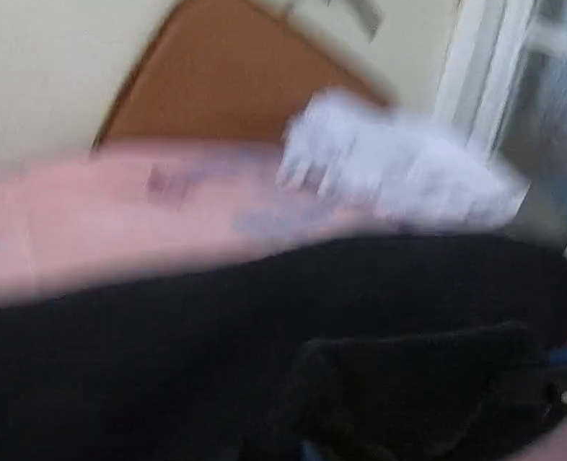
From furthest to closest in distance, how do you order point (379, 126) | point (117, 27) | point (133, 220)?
point (379, 126) > point (117, 27) > point (133, 220)

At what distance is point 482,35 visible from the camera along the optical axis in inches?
26.69

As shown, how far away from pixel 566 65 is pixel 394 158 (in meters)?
0.329

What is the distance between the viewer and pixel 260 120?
0.578 metres

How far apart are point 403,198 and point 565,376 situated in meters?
0.313

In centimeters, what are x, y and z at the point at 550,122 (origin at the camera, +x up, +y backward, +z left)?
(15.8, -65.3, -35.7)

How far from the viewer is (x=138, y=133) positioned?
0.512m

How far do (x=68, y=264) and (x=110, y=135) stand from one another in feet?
0.709

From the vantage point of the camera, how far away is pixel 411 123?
0.580 metres

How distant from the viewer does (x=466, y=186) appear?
0.502m

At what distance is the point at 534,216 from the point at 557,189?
5.4cm

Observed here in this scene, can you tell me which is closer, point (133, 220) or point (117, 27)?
point (133, 220)

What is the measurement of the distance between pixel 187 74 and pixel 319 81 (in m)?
0.163

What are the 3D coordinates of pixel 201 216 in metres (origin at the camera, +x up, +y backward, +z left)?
(0.011, -0.402, 0.061)

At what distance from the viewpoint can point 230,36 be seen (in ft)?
1.700

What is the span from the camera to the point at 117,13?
45.9 cm

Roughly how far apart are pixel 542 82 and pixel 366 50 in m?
0.247

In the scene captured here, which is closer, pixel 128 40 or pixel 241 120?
pixel 128 40

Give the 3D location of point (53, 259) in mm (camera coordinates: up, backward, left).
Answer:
(-15, -321, 147)

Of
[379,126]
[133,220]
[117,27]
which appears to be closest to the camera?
[133,220]

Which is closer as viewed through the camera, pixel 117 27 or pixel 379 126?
pixel 117 27

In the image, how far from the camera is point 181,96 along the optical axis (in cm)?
51.9

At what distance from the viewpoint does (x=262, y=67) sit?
553mm
